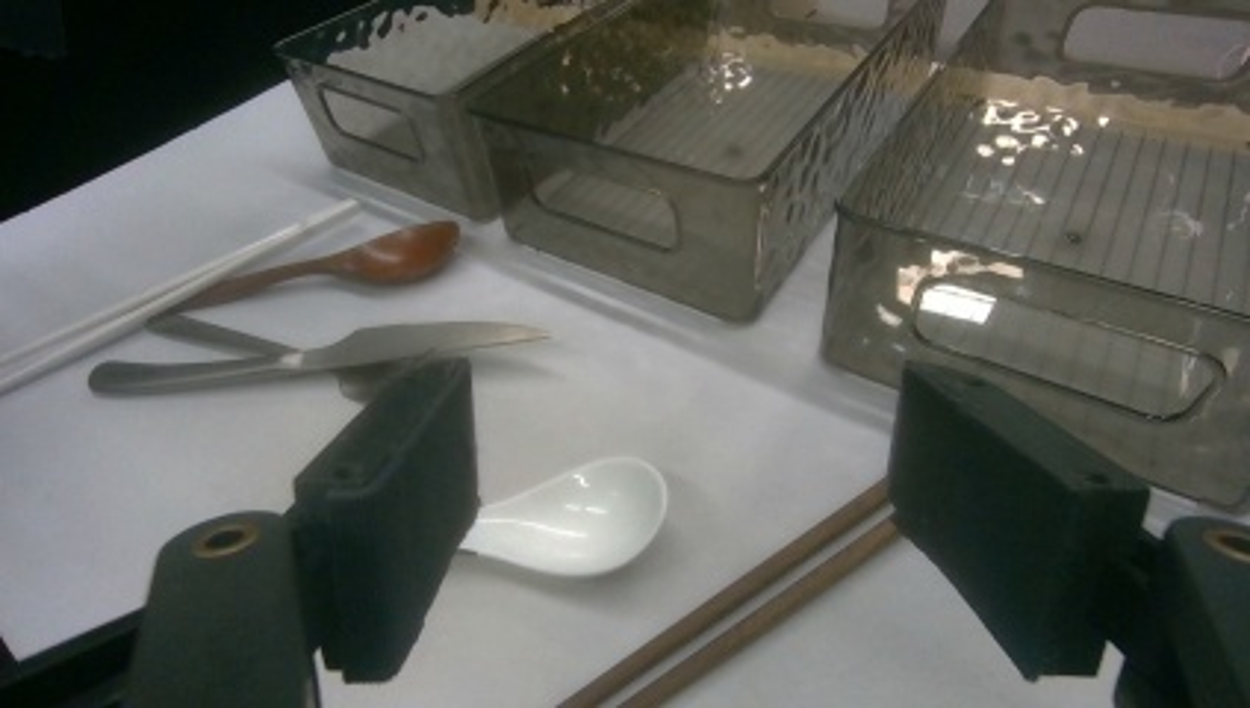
Which of the handle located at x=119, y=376 or the white spoon located at x=576, y=526 sits with a smaller gap to the image's lower border? the white spoon
Scanning this image left to right, as in English, would you reach the handle before or after the centre? before
In a mirrored copy of this image, which would be further left, the brown wooden spoon located at x=405, y=255 or the handle? the brown wooden spoon
Would the brown wooden spoon located at x=405, y=255 appear on the left or right if this photo were shown mirrored? right
